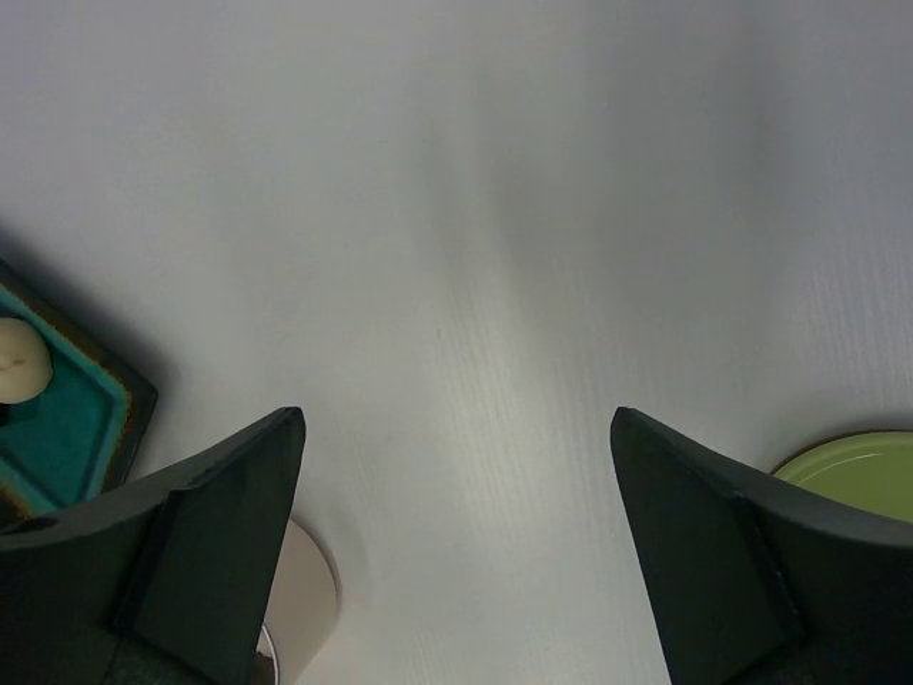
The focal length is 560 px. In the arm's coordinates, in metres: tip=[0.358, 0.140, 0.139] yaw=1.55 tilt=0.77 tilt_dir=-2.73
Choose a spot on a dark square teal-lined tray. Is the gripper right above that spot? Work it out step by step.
Dark square teal-lined tray: pixel (67, 441)
Spot straight below the gripper: (558, 342)
Offset right in the image: about -0.354 m
Offset up in the image: about -0.092 m
Image right, in the arm's axes = (cos(yaw), sin(yaw)) = (cos(1.55), sin(1.55)) = (0.021, 1.000)
Image up, in the arm's axes = (-sin(yaw), cos(yaw)) = (-1.000, 0.021)
Move = offset right * image right + offset up * image up = -0.354 * (0.021, 1.000) + (-0.092) * (-1.000, 0.021) = (0.085, -0.356) m
Target = tip + move = (0.358, 0.140) + (0.085, -0.356) = (0.443, -0.216) m
Distance to move = sqrt(0.085^2 + (-0.356)^2) = 0.366 m
Lined up (within 0.02 m)? 0.366 >= 0.02, so no
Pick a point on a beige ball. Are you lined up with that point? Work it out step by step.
Beige ball: pixel (26, 371)
Spot straight below the gripper: (558, 342)
Offset right in the image: about -0.347 m
Offset up in the image: about -0.035 m
Image right, in the arm's axes = (cos(yaw), sin(yaw)) = (cos(1.55), sin(1.55)) = (0.021, 1.000)
Image up, in the arm's axes = (-sin(yaw), cos(yaw)) = (-1.000, 0.021)
Move = offset right * image right + offset up * image up = -0.347 * (0.021, 1.000) + (-0.035) * (-1.000, 0.021) = (0.028, -0.348) m
Target = tip + move = (0.358, 0.140) + (0.028, -0.348) = (0.386, -0.208) m
Distance to move = sqrt(0.028^2 + (-0.348)^2) = 0.349 m
Lined up (within 0.02 m)? 0.349 >= 0.02, so no
